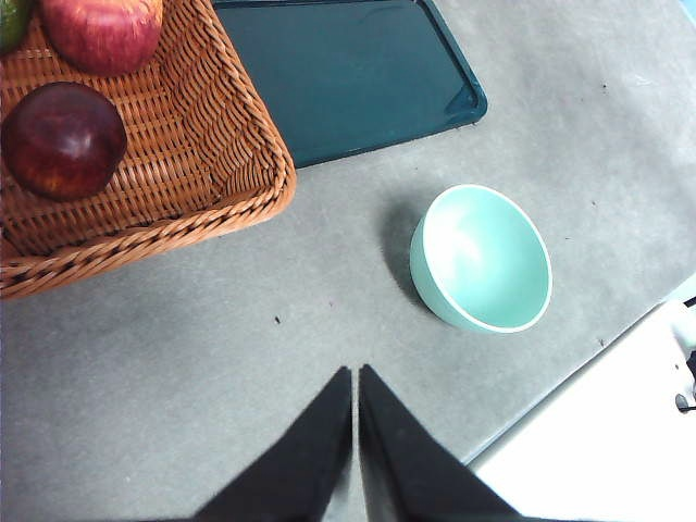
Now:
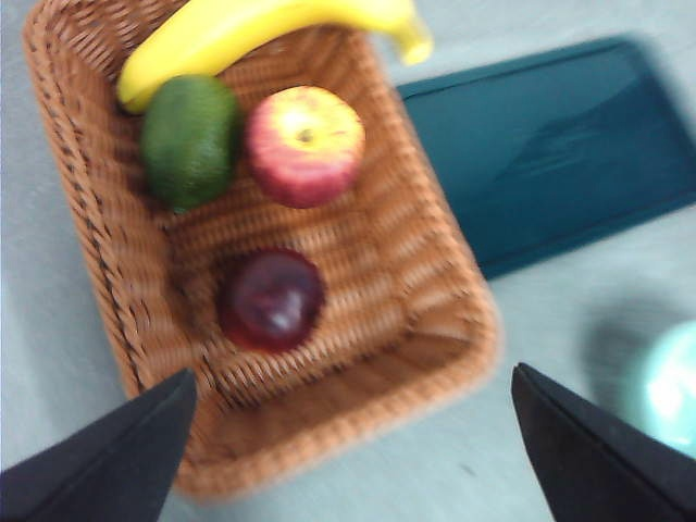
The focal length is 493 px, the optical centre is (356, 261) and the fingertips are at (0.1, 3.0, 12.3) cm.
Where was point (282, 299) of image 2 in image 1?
[74, 119]
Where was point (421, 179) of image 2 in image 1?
[218, 44]
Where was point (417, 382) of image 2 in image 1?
[218, 211]
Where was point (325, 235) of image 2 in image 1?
[130, 108]
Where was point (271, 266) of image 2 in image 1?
[63, 91]
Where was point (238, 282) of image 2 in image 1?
[27, 105]
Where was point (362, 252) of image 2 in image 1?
[168, 127]
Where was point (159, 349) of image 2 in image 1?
out of view
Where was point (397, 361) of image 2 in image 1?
[203, 211]
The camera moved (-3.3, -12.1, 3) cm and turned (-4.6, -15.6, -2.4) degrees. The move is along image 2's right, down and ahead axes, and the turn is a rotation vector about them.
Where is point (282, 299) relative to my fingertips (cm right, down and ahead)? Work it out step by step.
Same point in image 1: (74, 119)
Lens distortion: small
With the camera's turn undone = (74, 119) rotated by (4.6, 15.6, 2.4) degrees = (233, 84)
Shift in y = 84 - 299 = -215 px
Pixels from centre = 84 - 261 = -177 px
Depth = (focal length * move down - pixels from centre * move ahead) / shift = (493 * (-12.1) - (-177) * 3) / (-215) = (-5965.3 - (-531)) / (-215) = -5434.3 / (-215) = 25.3 cm
Right of the camera = (x - centre x) * depth / focal length = (282 - 356) * 25.3 / 493 = -3.8 cm
Down from the camera = (y - centre y) * depth / focal length = (299 - 261) * 25.3 / 493 = 2.0 cm
From the fingertips = (right, down, depth) - fingertips = (-3.8, 2.0, 25.3) - (0.1, 3.0, 12.3) = (-3.9, -1.0, 13.0) cm
Between the fingers? no
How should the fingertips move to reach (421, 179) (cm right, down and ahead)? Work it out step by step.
Same point in image 1: (218, 44)
Lens distortion: small
With the camera's turn undone = (218, 44) rotated by (4.6, 15.6, 2.4) degrees = (363, 1)
Shift in y = 1 - 179 = -178 px
Pixels from centre = 1 - 261 = -260 px
Depth = (focal length * move down - pixels from centre * move ahead) / shift = (493 * (-12.1) - (-260) * 3) / (-178) = (-5965.3 - (-780)) / (-178) = -5185.3 / (-178) = 29.1 cm
Right of the camera = (x - centre x) * depth / focal length = (421 - 356) * 29.1 / 493 = 3.8 cm
Down from the camera = (y - centre y) * depth / focal length = (179 - 261) * 29.1 / 493 = -4.8 cm
From the fingertips = (right, down, depth) - fingertips = (3.8, -4.8, 29.1) - (0.1, 3.0, 12.3) = (3.7, -7.8, 16.8) cm
Between the fingers? no
